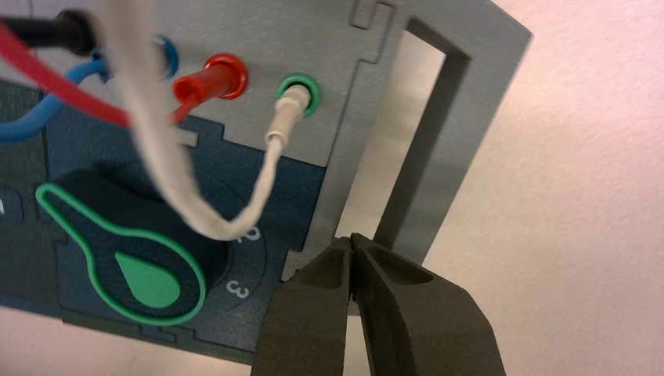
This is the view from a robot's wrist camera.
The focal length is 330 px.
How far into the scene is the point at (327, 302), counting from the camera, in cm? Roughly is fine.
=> Its depth is about 8 cm.
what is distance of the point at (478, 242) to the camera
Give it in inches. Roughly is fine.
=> About 9 in.
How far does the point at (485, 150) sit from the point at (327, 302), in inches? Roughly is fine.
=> Around 6 in, point to point.
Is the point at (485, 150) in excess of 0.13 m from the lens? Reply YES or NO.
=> YES
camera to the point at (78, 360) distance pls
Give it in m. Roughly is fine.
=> About 0.29 m.
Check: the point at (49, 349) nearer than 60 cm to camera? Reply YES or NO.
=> YES
